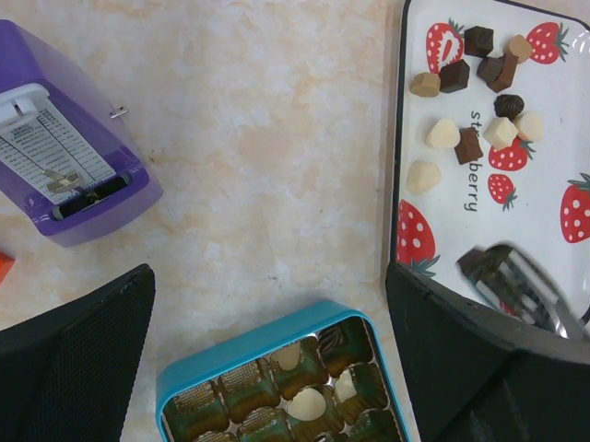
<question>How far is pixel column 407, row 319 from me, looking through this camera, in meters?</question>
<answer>0.128m</answer>
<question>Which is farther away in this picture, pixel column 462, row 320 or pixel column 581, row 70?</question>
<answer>pixel column 581, row 70</answer>
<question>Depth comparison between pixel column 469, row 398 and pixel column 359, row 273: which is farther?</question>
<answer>pixel column 359, row 273</answer>
